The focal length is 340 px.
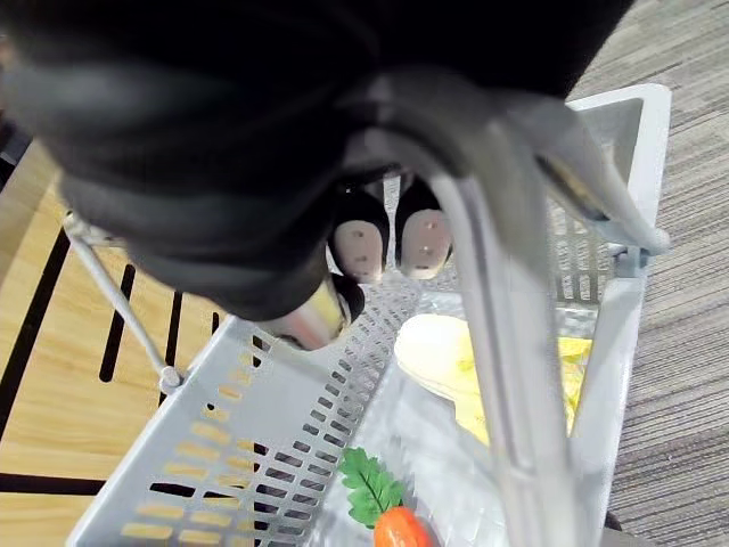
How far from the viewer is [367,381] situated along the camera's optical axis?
0.347 meters

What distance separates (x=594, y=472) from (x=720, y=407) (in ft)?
1.611

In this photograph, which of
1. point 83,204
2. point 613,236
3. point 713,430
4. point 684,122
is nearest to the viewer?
point 83,204

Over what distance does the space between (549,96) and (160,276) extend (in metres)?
0.076

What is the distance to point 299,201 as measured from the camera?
0.200ft

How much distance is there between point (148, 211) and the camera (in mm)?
53

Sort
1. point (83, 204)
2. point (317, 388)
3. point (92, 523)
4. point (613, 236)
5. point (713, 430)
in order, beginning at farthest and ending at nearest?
point (713, 430) > point (317, 388) > point (92, 523) > point (613, 236) > point (83, 204)

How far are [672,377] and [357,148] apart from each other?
0.602m

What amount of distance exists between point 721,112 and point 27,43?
0.955m

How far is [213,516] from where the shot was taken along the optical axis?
0.235m

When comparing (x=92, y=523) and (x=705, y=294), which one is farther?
(x=705, y=294)

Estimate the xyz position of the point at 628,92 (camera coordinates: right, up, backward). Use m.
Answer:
(0.144, 0.103, -0.180)

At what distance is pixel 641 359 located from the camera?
486mm

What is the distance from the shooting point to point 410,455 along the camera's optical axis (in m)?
0.313

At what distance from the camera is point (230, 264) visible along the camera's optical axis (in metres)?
0.065

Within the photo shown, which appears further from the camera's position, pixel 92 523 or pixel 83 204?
pixel 92 523

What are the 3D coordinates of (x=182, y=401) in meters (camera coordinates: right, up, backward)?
(-0.108, -0.072, -0.217)

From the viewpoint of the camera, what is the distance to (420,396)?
329 millimetres

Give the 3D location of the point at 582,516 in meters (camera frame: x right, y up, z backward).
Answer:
(0.074, -0.075, -0.112)

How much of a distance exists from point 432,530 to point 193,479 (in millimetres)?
187

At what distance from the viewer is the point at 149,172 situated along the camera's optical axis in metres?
0.049

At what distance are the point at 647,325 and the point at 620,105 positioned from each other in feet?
1.499

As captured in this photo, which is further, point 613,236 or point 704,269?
point 704,269
